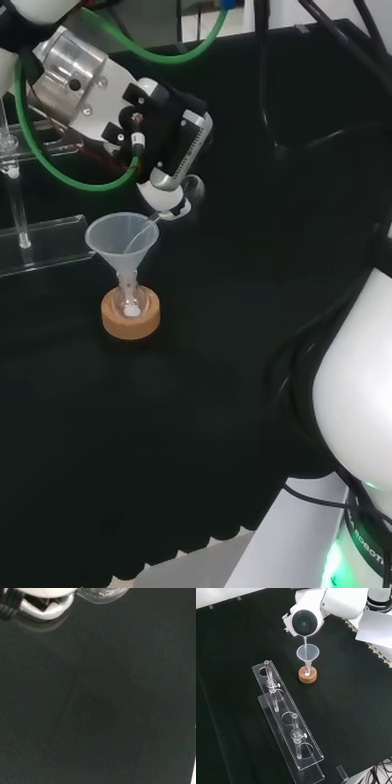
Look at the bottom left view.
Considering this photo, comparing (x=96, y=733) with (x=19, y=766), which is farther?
(x=96, y=733)

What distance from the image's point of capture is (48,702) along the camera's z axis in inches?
14.09

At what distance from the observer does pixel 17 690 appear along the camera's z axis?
32.2 cm

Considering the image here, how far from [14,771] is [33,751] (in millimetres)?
33

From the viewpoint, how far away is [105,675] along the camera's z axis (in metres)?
0.445

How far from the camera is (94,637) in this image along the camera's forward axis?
424mm

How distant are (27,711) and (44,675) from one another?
5.6cm

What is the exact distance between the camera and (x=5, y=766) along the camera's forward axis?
0.312 meters

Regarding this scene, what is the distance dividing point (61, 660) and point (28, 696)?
0.250 ft

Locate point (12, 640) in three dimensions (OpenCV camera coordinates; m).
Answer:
(-0.108, -0.058, 0.319)

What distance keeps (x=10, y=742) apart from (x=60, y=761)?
9.0 centimetres

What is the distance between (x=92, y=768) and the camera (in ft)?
1.383

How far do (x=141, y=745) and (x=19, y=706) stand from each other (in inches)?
11.64

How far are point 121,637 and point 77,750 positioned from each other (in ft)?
0.744

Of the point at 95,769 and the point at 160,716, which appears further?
the point at 160,716

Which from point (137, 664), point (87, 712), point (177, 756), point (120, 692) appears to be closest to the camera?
point (87, 712)

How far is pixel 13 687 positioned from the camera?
319 mm

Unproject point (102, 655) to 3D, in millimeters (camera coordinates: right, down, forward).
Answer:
(8, -54, 440)

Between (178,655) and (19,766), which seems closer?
(19,766)

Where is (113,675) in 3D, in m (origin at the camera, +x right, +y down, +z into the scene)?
(0.028, -0.019, 0.460)

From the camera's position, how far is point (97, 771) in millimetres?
429

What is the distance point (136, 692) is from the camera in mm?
513

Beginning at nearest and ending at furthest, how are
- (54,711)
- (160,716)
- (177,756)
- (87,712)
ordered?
(54,711), (87,712), (160,716), (177,756)
